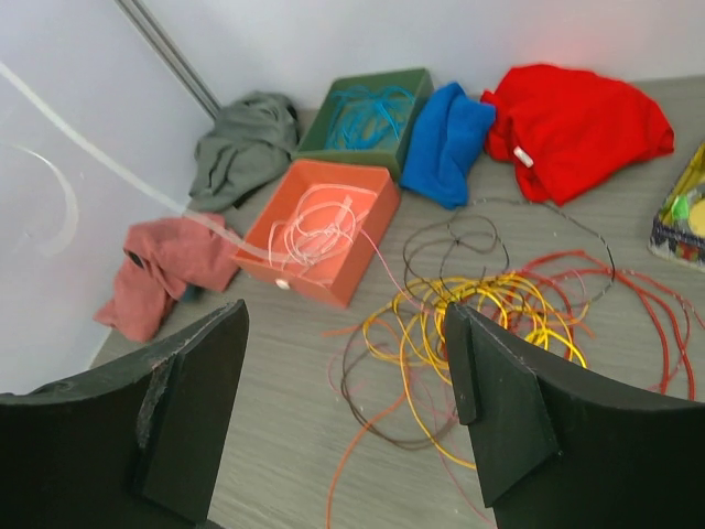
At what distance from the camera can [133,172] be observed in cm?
82.6

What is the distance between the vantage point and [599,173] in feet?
1.677

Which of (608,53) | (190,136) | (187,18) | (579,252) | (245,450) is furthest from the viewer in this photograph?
(190,136)

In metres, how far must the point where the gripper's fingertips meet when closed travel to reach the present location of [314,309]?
0.458

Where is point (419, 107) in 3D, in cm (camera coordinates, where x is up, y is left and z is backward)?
(24.4, -10.1, -67.0)

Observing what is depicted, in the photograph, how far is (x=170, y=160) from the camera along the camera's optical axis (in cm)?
89.0

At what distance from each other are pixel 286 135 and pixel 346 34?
7.65 inches

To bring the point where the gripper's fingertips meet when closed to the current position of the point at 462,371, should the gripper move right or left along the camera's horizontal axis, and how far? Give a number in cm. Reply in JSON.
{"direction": "right", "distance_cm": 3.7}

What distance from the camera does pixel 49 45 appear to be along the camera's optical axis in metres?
0.681

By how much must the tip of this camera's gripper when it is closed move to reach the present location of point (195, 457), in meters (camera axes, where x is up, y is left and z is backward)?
(-0.029, 0.035, 0.047)

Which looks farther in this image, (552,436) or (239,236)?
(239,236)

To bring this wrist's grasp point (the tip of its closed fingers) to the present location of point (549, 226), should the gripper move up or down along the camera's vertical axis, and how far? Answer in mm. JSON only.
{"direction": "up", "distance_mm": 64}

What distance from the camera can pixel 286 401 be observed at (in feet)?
1.782

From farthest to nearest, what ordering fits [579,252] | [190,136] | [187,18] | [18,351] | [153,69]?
[190,136] → [153,69] → [187,18] → [18,351] → [579,252]

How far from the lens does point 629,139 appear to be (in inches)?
20.05

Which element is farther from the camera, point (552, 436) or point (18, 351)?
point (18, 351)

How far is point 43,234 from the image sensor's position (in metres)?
0.706

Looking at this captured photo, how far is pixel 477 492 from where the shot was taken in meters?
0.412

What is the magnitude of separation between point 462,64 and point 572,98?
0.614 ft

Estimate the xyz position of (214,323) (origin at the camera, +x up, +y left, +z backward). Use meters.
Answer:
(-0.016, 0.039, -0.119)

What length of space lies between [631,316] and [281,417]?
0.411 metres

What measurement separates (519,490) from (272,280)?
0.559 meters

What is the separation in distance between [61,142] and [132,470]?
0.815m

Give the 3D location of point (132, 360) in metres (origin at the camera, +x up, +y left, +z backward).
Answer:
(-0.021, 0.047, -0.091)

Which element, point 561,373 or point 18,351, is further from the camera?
point 18,351

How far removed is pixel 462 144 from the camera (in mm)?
580

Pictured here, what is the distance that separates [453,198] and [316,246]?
0.215 metres
